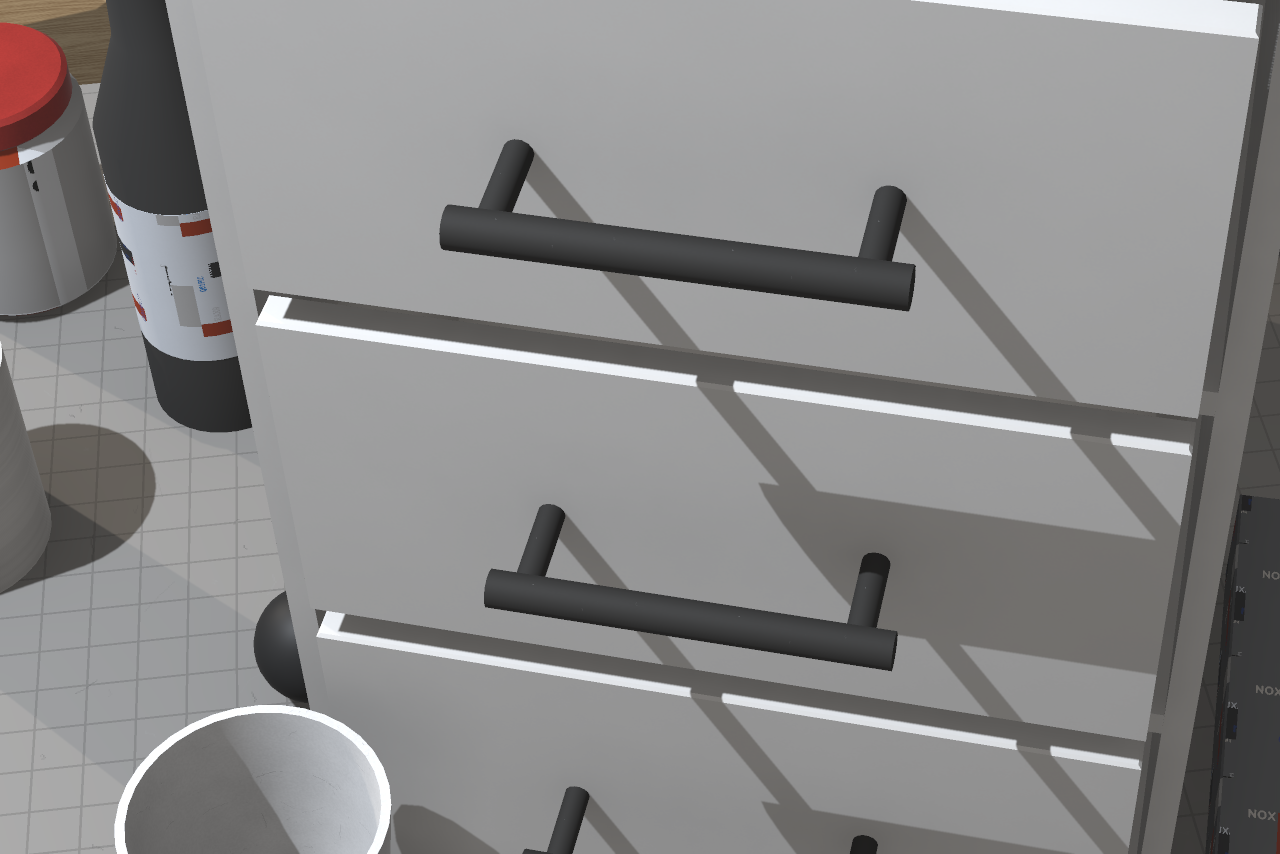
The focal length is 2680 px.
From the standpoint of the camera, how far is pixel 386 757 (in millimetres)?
859

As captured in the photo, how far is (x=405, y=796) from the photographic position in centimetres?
87.3

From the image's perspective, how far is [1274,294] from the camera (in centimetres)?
109.7

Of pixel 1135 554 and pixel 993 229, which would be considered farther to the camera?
pixel 1135 554

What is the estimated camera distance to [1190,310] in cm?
64.5

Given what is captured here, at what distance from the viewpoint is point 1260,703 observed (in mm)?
897

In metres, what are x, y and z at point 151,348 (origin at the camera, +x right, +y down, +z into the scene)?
(-0.190, -0.031, 1.046)

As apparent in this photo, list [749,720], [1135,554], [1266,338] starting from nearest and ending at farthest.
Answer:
[1135,554], [749,720], [1266,338]

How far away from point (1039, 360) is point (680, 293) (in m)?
0.092

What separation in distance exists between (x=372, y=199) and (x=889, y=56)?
0.478ft

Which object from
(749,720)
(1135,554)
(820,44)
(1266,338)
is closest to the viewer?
(820,44)

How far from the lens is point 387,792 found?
0.806m

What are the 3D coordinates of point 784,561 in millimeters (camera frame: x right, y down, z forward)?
(40, 37, 746)

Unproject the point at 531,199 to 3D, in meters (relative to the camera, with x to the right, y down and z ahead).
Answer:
(-0.027, -0.057, 0.669)

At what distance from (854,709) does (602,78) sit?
240 millimetres

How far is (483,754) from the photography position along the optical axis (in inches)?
33.30

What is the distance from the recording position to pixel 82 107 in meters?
1.078

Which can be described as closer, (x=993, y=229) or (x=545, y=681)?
(x=993, y=229)

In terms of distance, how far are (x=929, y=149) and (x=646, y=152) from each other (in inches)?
2.73

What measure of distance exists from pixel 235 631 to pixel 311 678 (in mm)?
143

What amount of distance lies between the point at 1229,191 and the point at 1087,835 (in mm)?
257

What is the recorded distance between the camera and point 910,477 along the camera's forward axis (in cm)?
71.0

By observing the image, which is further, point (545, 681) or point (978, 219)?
point (545, 681)
